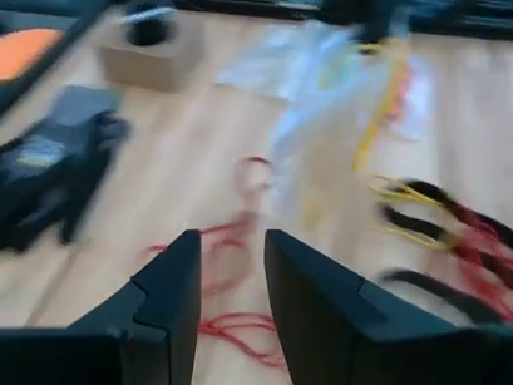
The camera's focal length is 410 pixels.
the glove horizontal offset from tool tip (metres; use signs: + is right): -0.175
